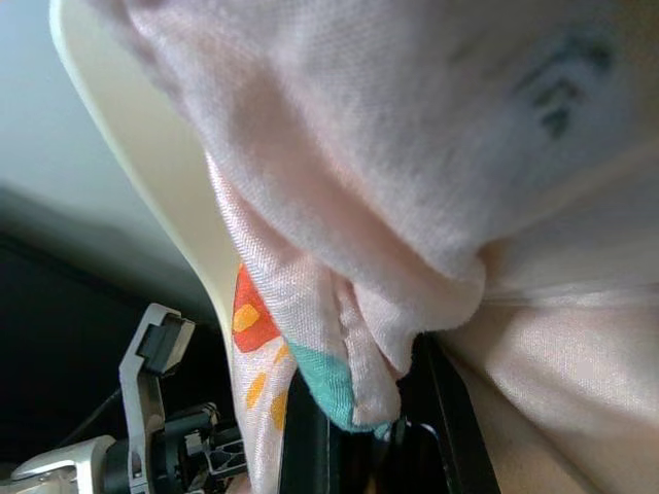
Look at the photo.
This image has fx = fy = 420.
Which object lies further away from the lens, the point at (419,393) or the point at (269,342)? Format: JSON
=> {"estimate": "point at (269,342)"}
Tell me the distance from the viewpoint to the point at (422,234). Give it in centimetres. Format: JSON
=> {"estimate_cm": 5.9}
Which one is closer to the lens, the point at (616,455) or the point at (419,87), in this image? Format: JSON
=> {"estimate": "point at (419,87)"}
distance camera the point at (640,292)
Give it in centimetres. Format: JSON
=> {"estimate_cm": 7.9}
Give the depth of the point at (297,324) relative to the camera. Give it in centimetres. Format: JSON
=> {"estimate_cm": 6.0}
Judging from the image, how far is the point at (419,87) from the point at (269,342) (centimetres)? Format: JSON
=> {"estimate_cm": 6.8}
What's the distance between the point at (422,234) and the point at (297,324) (centimetres)? Format: JSON
=> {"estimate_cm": 2.2}
